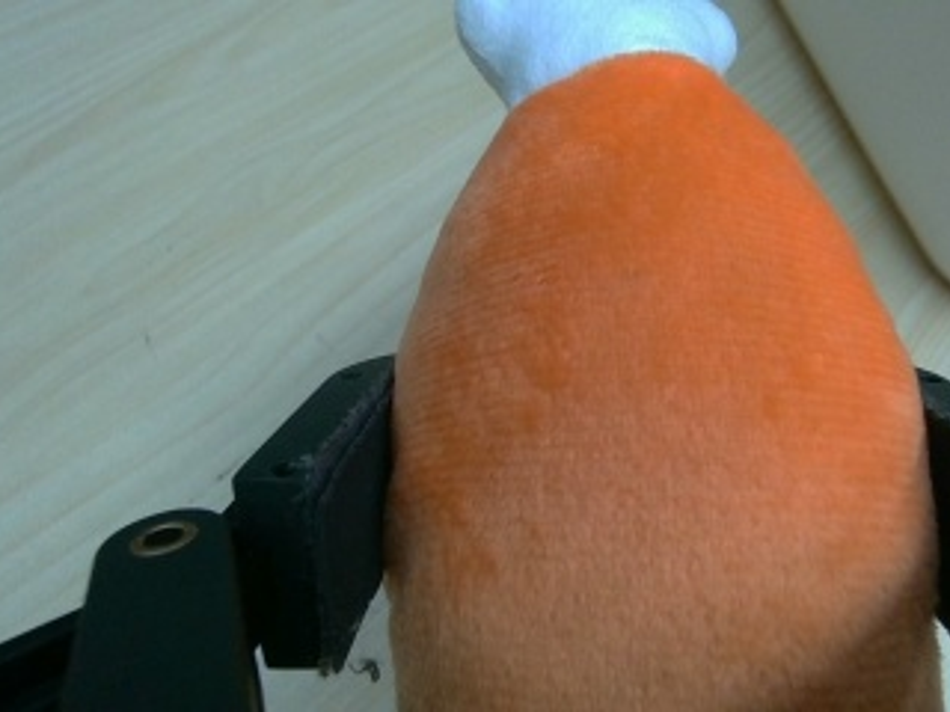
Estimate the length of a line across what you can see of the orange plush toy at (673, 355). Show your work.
Physical size ≈ 6.1 cm
Endpoints: (399, 355), (903, 355)
Size in pixels = 903 - 399 = 504 px
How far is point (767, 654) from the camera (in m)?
0.059
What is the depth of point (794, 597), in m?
0.061
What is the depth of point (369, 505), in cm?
7.6
